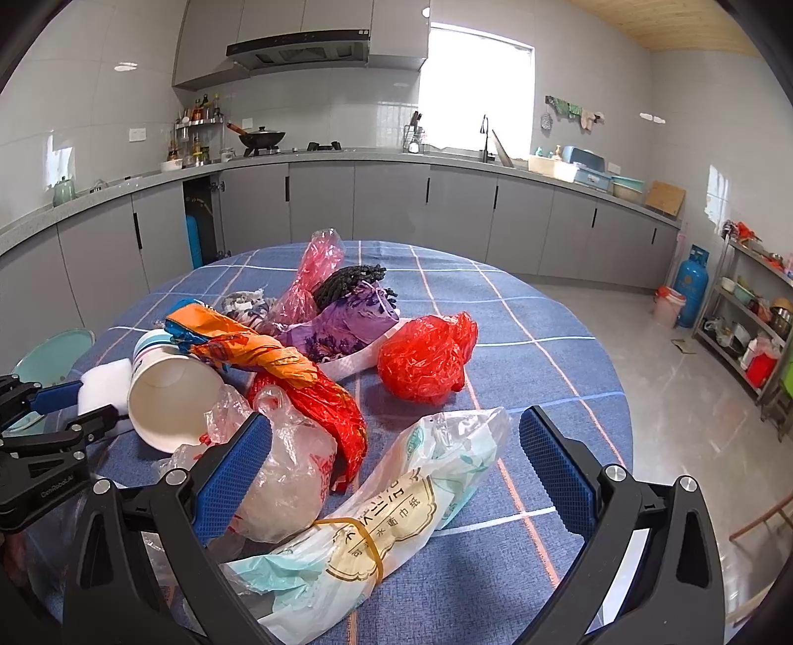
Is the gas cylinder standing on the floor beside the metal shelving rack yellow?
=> No, the gas cylinder beside the metal shelving rack is blue.
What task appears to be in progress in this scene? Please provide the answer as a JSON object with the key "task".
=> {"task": "picking up and clearing discarded items from a table"}
Please determine how far apart the purple bag at (347,323) and the white tissue wrapper at (377,521) are.
=> 11.1 centimeters
In this picture, how far from the camera is the purple bag at (347,323)?
=> 17.8 centimeters
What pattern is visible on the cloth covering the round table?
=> Crossing pale and orange lines
